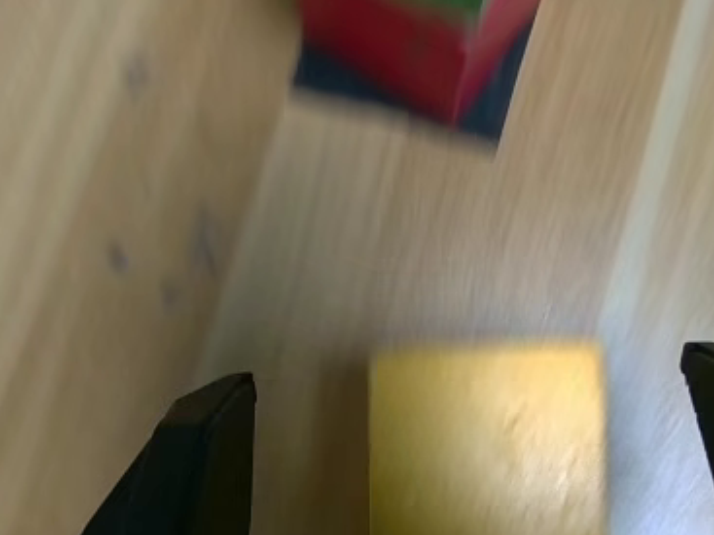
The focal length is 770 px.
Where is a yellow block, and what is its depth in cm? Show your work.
Location: (487, 436)
Endpoints: (371, 465), (604, 462)
Size in pixels = √((604 - 371)² + (465 - 462)²) = 233 px
Real size ≈ 3.7 cm
Depth = focal length × real size / size in pixels = 770 × 3.7 / 233 = 12.2 cm
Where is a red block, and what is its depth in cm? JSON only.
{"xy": [436, 59], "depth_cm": 15.0}
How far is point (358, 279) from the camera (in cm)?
16.6
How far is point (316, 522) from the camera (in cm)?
16.0
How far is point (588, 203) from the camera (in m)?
0.169
